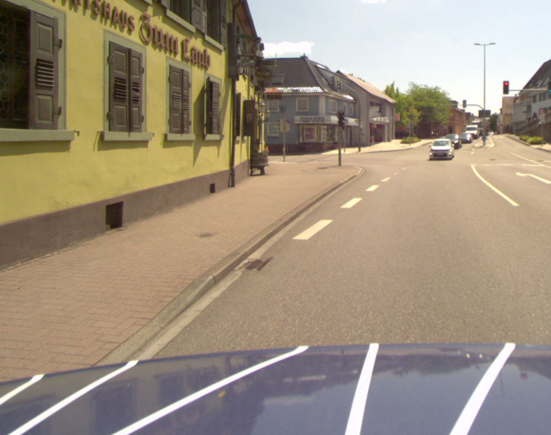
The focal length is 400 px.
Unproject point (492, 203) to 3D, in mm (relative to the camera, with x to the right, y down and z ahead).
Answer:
(5586, -268, 9512)

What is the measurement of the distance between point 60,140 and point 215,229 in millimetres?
2802

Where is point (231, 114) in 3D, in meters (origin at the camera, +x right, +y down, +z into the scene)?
(-1.23, -3.08, 12.27)

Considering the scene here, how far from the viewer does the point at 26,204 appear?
554 centimetres

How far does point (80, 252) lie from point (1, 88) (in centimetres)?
233

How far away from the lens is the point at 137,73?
7.45 m

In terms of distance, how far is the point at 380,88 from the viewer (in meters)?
60.2

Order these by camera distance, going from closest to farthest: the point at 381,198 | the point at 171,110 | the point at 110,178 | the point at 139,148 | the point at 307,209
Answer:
the point at 110,178 < the point at 139,148 < the point at 171,110 < the point at 307,209 < the point at 381,198

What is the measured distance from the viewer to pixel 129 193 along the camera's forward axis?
7574 mm

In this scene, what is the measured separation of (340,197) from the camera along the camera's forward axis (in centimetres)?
1185

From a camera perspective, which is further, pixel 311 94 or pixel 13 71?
pixel 311 94

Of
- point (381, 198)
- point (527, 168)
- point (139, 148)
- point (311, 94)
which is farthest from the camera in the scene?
point (311, 94)

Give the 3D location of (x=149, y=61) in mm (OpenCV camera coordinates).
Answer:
(-2232, -2895, 7787)

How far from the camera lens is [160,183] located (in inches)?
335

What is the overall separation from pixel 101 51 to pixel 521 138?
6525 cm

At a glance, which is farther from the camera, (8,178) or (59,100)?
(59,100)

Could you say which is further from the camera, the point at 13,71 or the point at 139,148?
the point at 139,148

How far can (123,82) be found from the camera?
699 cm

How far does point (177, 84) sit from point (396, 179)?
10397 millimetres

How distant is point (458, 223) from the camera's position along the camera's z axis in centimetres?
749

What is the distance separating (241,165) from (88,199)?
941 cm

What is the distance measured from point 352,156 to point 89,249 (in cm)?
3027

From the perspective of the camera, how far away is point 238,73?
1194 centimetres
